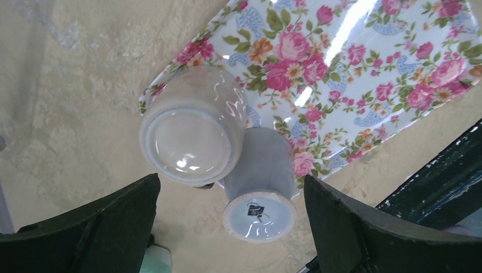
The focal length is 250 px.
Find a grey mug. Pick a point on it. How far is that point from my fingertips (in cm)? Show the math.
Where the fingertips would meet: pixel (231, 178), depth ~ 14.8 cm
Grey mug: pixel (259, 165), depth ~ 22.9 cm
Forward = object depth - fingertip depth = 22.9 - 14.8 = 8.1 cm
Right of the fingertips ~ 2.2 cm
Down from the fingertips ~ 0.1 cm
Distance = sqrt(forward**2 + right**2 + down**2) = sqrt(8.1**2 + 2.2**2 + 0.1**2) = 8.4 cm
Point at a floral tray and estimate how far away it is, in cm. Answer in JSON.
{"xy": [364, 68], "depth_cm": 24.3}
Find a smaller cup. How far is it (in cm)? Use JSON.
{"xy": [262, 188], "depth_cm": 20.5}
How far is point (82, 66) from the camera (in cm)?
24.9
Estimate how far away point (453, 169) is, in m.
0.30
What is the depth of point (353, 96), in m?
0.26
